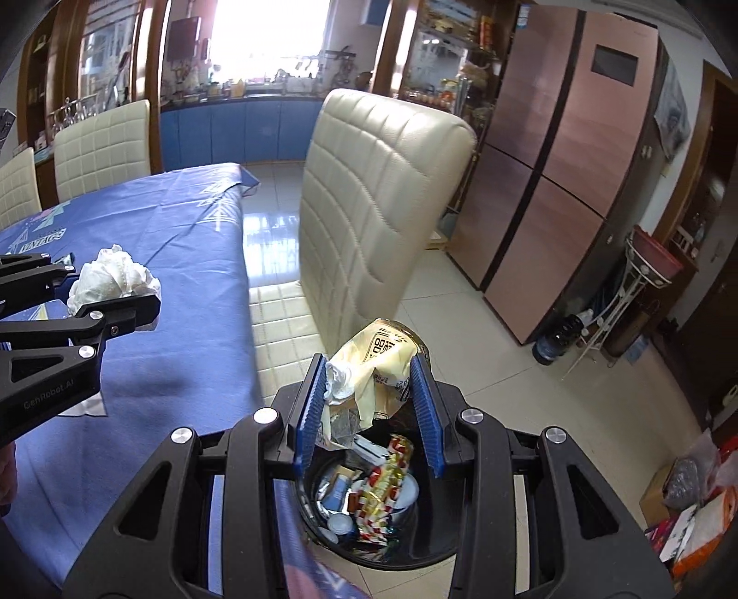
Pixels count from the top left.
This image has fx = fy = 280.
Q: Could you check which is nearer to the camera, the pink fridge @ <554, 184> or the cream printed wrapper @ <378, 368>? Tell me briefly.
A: The cream printed wrapper, by the look of it.
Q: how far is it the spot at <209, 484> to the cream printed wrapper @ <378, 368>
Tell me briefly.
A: Estimated: 3.2 inches.
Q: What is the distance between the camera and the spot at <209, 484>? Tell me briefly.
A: It's about 2.4 inches away.
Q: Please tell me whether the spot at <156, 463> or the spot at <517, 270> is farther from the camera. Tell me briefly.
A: The spot at <517, 270> is the more distant one.
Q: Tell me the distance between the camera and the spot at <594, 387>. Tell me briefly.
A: It's roughly 46.7 inches from the lens.
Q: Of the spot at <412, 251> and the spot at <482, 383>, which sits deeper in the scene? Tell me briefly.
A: That would be the spot at <482, 383>.
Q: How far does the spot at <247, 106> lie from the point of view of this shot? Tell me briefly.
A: 87.7 inches, roughly.
